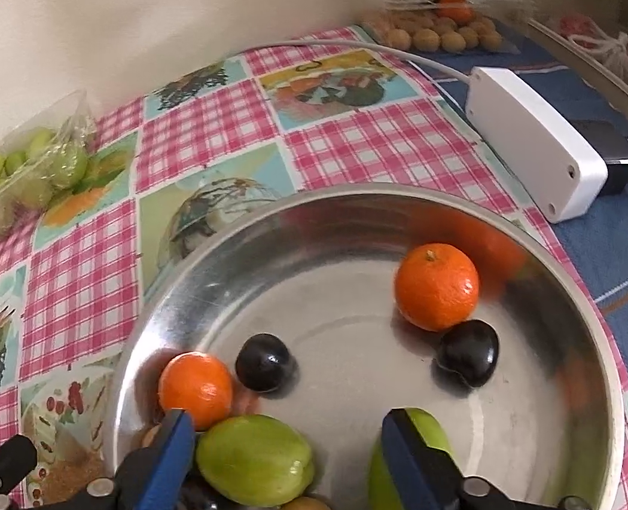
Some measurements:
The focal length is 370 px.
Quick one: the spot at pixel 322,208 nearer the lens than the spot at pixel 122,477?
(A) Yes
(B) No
(B)
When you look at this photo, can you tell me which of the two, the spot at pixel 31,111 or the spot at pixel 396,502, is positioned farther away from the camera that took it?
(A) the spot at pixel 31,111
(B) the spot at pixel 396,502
(A)
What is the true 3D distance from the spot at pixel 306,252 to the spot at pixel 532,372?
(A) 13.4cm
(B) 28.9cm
(A)
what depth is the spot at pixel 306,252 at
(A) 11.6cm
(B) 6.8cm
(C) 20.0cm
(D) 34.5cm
(C)
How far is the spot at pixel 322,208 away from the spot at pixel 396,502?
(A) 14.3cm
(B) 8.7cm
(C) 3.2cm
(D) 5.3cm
(A)
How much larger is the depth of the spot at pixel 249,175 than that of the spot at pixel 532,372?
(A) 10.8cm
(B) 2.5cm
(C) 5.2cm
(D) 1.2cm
(A)
